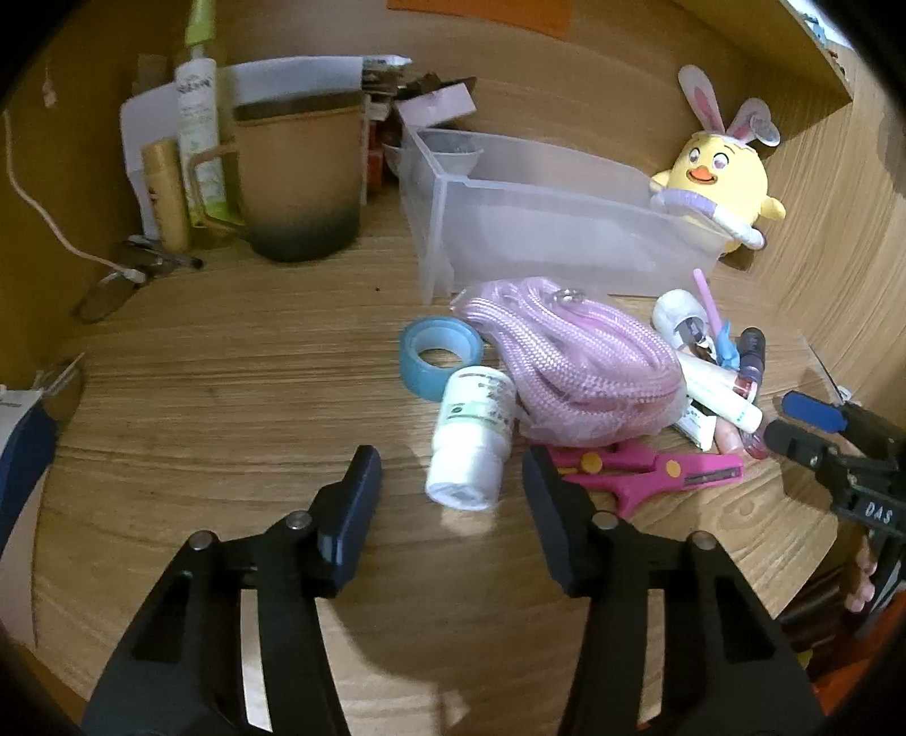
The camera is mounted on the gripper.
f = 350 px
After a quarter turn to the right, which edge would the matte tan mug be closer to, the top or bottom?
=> top
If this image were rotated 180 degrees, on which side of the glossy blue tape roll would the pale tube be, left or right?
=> left
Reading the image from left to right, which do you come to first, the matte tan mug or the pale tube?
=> the matte tan mug
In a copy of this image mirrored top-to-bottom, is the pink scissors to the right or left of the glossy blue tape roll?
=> right
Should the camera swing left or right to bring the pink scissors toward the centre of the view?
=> right
